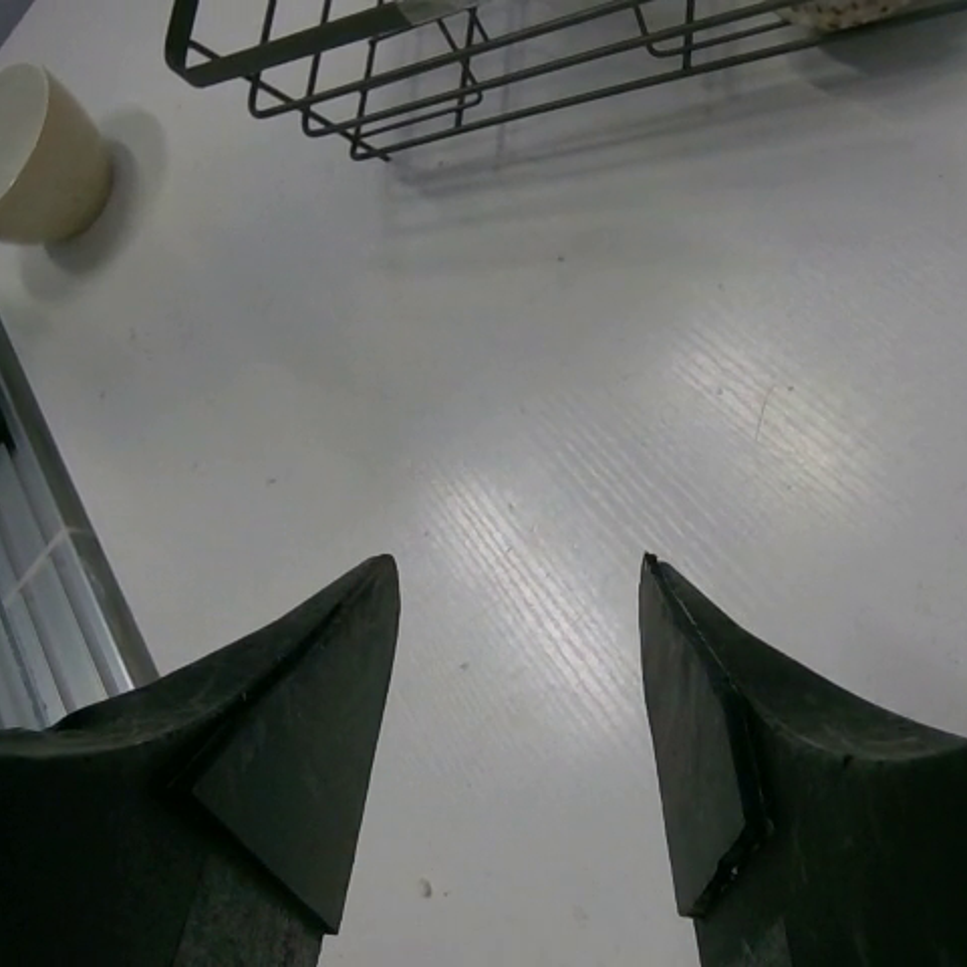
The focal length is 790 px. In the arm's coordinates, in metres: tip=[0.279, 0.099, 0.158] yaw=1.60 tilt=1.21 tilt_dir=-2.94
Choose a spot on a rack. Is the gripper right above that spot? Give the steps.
Rack: at (395, 75)
Going straight down, the gripper lands at: (717, 644)
Gap right in the picture ≈ -0.105 m
Gap up in the picture ≈ 0.235 m
Picture right, in the arm's axes = (cos(yaw), sin(yaw)) = (cos(1.60), sin(1.60)) = (-0.029, 1.000)
Picture up, in the arm's axes = (-sin(yaw), cos(yaw)) = (-1.000, -0.029)
Move = gap right · picture right + gap up · picture up = -0.105 · (-0.029, 1.000) + 0.235 · (-1.000, -0.029) = (-0.232, -0.112) m
Target = tip + move = (0.279, 0.099) + (-0.232, -0.112) = (0.047, -0.013) m
Length of the move = √((-0.232)² + (-0.112)²) = 0.258 m
Lined up (within 0.02 m)? 0.258 ≥ 0.02, so no
